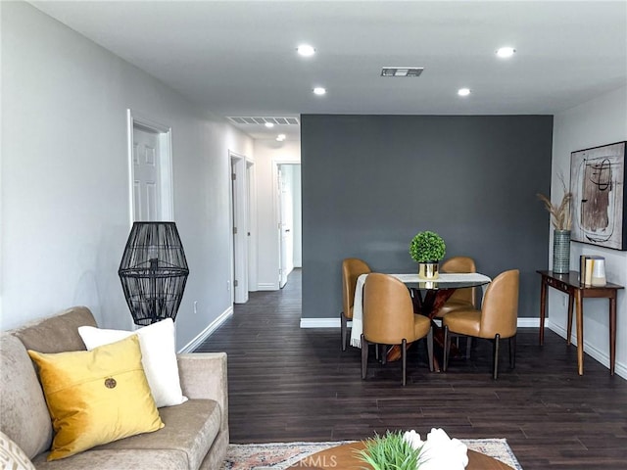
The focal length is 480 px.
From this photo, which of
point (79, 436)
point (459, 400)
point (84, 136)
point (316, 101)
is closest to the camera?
point (79, 436)

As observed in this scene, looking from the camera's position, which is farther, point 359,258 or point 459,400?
point 359,258

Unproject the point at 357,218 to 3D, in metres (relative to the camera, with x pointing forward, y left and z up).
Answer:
(5.53, -0.50, 0.18)

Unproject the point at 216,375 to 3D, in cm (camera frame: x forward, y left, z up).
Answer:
(245, 49, -71)

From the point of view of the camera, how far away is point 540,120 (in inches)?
214

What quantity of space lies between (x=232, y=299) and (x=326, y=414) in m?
3.34

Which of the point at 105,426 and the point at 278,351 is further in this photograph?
the point at 278,351

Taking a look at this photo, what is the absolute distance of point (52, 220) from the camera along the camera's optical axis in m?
2.44

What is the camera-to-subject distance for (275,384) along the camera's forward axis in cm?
384

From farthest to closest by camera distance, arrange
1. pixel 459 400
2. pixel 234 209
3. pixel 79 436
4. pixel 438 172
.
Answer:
pixel 234 209 → pixel 438 172 → pixel 459 400 → pixel 79 436

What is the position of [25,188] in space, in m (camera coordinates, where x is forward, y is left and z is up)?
(2.23, 1.33, 0.21)

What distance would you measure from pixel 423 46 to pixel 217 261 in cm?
349

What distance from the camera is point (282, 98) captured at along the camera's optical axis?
446cm

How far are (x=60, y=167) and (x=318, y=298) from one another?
355cm

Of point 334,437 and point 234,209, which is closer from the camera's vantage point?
point 334,437

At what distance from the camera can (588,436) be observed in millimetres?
2965

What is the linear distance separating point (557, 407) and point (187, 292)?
314cm

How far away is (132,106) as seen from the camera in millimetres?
3408

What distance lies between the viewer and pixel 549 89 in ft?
13.5

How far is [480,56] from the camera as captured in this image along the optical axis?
3133mm

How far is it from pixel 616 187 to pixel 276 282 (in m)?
5.25

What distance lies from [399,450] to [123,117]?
109 inches

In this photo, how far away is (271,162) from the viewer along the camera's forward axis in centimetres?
794
